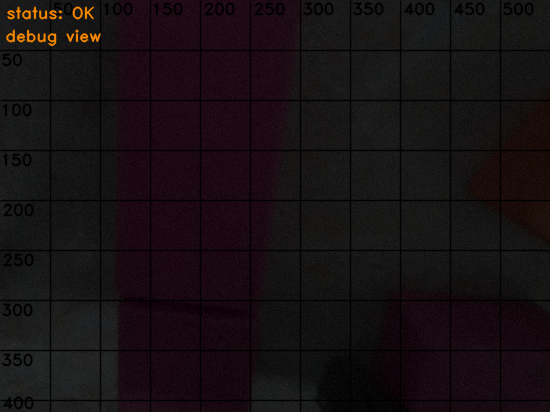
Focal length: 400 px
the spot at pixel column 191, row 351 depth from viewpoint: 8.4 centimetres.
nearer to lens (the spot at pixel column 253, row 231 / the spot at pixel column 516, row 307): The spot at pixel column 253, row 231.
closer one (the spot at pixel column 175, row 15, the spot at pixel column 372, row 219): The spot at pixel column 175, row 15.
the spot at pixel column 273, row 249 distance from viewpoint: 9.7 centimetres.
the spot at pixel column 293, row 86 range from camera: 8.4 centimetres.
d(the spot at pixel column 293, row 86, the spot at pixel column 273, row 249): 3.4 centimetres.
